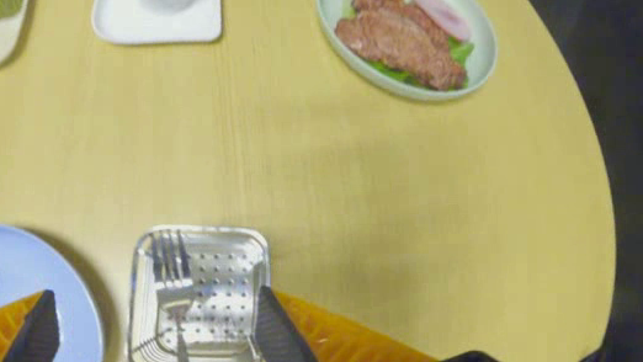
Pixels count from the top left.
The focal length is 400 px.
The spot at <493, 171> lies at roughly 37.6 centimetres from the camera.
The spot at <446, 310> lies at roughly 32.2 centimetres from the camera.
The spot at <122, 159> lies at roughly 31.9 centimetres from the camera.
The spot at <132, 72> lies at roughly 34.7 centimetres from the camera.
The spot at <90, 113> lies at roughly 32.5 centimetres from the camera.
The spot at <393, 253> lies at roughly 33.4 centimetres from the camera.
